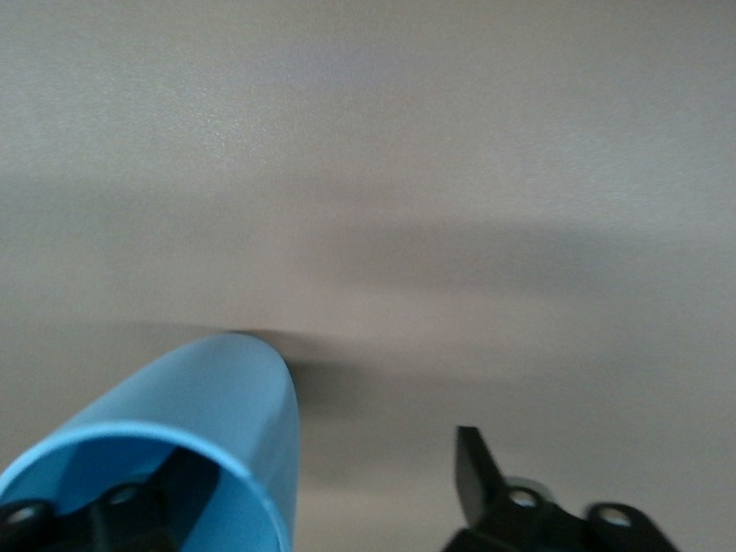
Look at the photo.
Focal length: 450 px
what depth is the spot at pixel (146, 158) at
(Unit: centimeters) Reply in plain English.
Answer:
The range from the camera to the spot at pixel (146, 158) is 19.0 centimeters.
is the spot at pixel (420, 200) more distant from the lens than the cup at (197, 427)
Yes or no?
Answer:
Yes.
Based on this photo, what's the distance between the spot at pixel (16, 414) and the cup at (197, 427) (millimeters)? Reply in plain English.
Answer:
Going straight from the spot at pixel (16, 414) to the cup at (197, 427) covers 162 millimeters.
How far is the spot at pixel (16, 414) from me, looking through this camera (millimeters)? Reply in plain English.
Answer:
From where the picture was taken, the spot at pixel (16, 414) is about 210 millimeters away.
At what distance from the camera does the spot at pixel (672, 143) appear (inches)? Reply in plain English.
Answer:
The spot at pixel (672, 143) sits 7.9 inches from the camera.
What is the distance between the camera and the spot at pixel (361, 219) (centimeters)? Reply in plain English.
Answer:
The spot at pixel (361, 219) appears at a camera distance of 20.0 centimeters.
